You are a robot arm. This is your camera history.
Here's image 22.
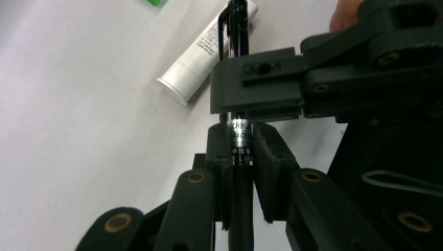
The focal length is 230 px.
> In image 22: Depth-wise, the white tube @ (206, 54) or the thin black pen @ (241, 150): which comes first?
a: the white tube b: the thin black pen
b
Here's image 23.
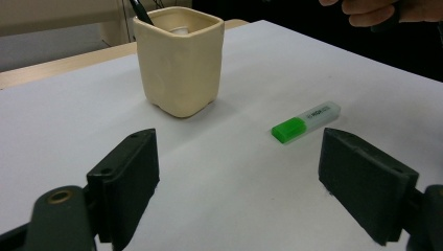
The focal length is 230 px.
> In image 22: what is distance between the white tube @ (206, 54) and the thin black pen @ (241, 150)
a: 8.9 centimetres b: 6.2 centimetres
a
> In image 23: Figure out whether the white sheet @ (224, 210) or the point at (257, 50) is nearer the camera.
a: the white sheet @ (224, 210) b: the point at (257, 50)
a
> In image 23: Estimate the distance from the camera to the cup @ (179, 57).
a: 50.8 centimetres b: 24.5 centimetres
b
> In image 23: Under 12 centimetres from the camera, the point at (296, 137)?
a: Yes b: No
b
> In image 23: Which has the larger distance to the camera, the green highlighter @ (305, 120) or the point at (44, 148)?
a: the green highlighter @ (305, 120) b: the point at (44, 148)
a
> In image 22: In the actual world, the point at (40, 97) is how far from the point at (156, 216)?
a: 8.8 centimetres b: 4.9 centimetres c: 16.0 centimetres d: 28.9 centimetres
c
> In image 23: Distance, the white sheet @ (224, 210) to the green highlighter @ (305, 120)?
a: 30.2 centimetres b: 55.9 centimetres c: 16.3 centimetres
c
